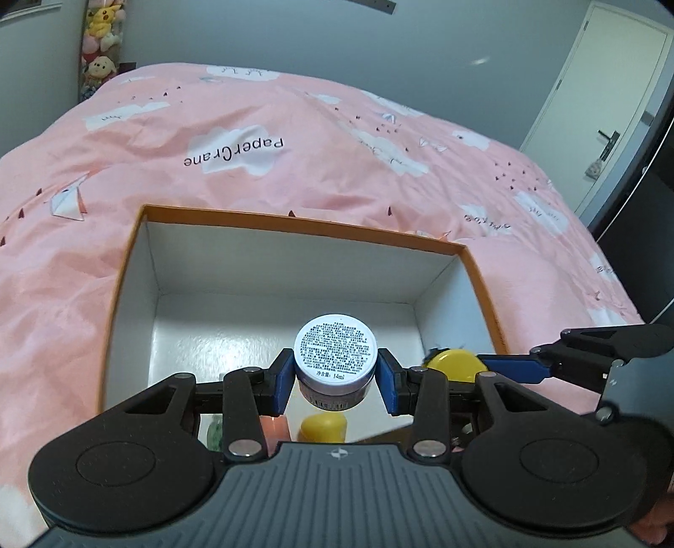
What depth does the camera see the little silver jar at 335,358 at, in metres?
0.132 metres

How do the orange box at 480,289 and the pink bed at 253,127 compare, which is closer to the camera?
the orange box

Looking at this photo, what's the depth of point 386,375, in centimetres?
12.0 centimetres

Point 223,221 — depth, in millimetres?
225 millimetres

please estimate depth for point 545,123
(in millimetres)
1858 millimetres

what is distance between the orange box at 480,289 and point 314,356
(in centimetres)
20.7 centimetres

